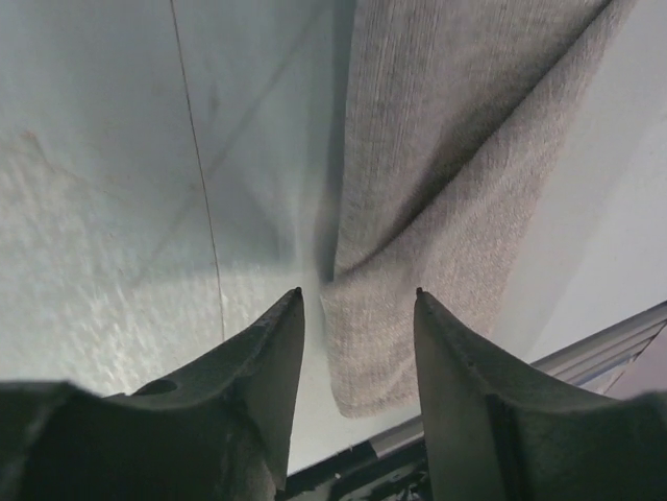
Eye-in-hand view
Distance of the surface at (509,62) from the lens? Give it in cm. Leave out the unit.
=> 13.6
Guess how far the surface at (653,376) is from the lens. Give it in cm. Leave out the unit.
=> 50.3
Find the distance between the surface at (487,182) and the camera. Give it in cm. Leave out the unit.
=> 15.1
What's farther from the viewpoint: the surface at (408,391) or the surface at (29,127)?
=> surface at (408,391)
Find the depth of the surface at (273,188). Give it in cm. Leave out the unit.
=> 13.4
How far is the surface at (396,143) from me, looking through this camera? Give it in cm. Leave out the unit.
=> 12.9
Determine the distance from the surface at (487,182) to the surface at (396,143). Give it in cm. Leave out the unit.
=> 4.2
